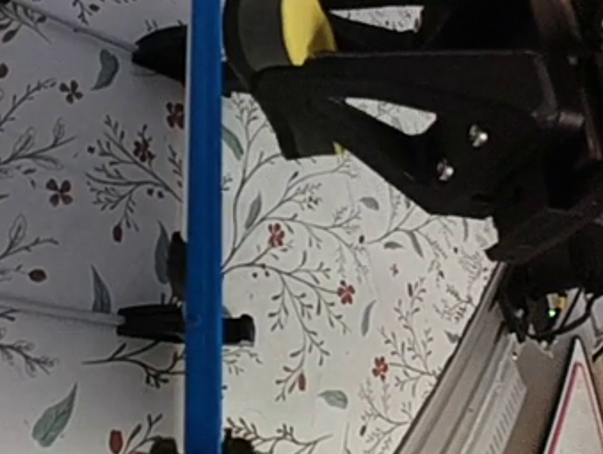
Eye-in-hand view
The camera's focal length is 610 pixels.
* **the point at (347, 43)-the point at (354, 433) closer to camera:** the point at (347, 43)
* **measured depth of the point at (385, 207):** 18.9 in
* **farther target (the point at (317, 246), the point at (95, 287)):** the point at (317, 246)
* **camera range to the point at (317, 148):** 7.8 in
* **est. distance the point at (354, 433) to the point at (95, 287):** 8.2 in
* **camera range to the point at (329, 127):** 7.1 in
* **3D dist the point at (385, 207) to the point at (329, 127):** 12.0 in
